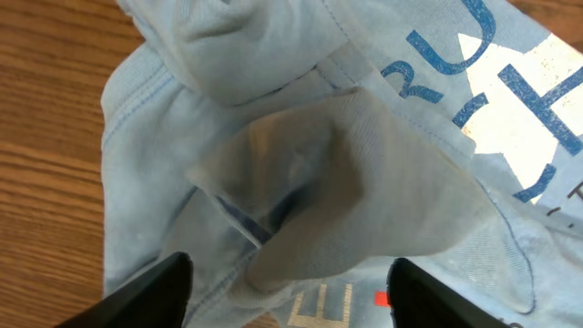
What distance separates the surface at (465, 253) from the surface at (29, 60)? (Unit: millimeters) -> 231 millimeters
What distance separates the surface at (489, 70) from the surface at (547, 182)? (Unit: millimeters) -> 64 millimeters
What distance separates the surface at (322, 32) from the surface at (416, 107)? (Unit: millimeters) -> 58 millimeters
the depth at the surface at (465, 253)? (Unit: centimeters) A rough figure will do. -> 12 centimeters
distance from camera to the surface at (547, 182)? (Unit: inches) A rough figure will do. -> 6 inches
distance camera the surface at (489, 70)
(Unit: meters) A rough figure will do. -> 0.14 meters
